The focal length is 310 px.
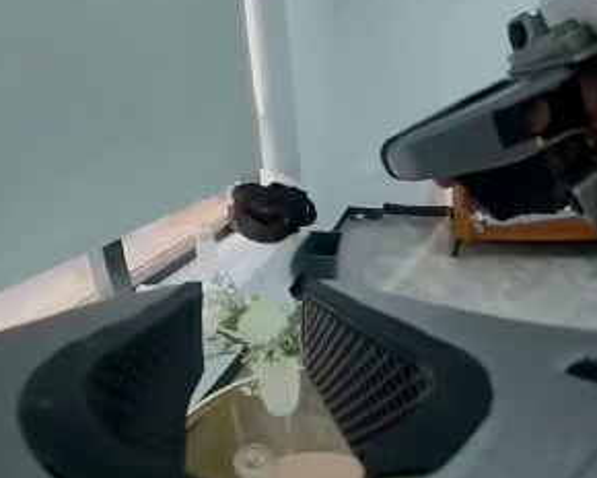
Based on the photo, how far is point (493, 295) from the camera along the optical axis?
1.579 m

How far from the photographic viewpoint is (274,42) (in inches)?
50.80

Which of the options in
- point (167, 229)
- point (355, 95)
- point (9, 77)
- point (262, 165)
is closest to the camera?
point (9, 77)

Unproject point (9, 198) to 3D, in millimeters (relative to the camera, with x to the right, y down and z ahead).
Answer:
(-656, -42, 544)

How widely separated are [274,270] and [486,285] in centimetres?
114.4

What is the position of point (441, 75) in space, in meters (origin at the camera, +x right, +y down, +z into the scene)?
(1.077, -1.103, 1.959)

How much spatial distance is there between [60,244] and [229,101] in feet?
2.950

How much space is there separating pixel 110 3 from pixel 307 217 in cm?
114.4

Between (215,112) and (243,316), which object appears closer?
(243,316)

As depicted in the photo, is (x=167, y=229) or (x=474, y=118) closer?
(x=474, y=118)

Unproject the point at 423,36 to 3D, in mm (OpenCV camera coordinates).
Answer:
(956, -1377, 1860)

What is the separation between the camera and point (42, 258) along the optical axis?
657mm

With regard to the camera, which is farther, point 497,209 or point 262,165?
point 262,165

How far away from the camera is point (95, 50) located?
630mm

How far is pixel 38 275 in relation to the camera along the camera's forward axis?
0.651 metres

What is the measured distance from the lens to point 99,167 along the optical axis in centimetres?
75.1

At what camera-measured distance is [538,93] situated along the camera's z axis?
0.413 ft

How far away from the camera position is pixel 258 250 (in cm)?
142.8

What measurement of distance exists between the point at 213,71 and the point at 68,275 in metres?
0.989

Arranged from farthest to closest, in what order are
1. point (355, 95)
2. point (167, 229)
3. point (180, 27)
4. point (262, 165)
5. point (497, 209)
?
point (355, 95), point (262, 165), point (167, 229), point (180, 27), point (497, 209)

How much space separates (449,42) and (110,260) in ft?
7.885

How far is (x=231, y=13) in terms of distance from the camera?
1.128m

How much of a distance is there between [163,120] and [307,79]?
2.989 feet
